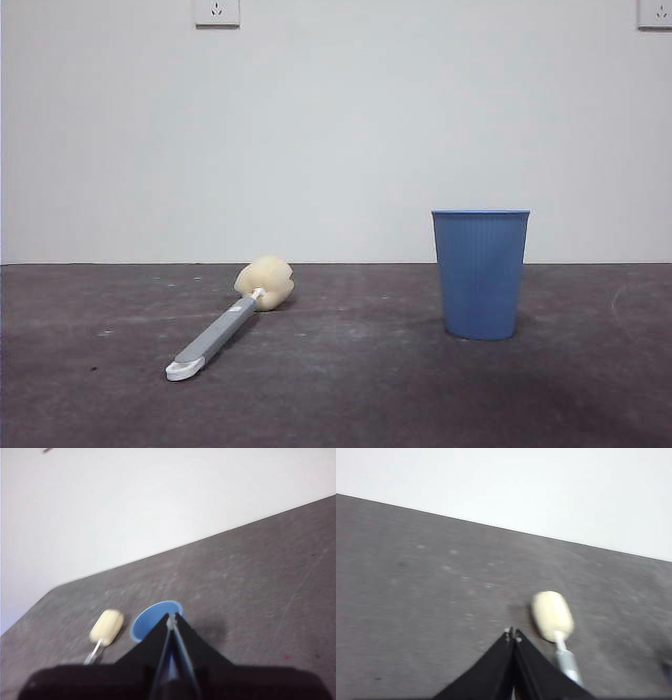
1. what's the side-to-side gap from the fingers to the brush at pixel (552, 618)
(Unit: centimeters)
Right 5.7 centimetres.
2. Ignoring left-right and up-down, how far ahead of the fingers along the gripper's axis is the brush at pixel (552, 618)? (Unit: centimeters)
28.4 centimetres.
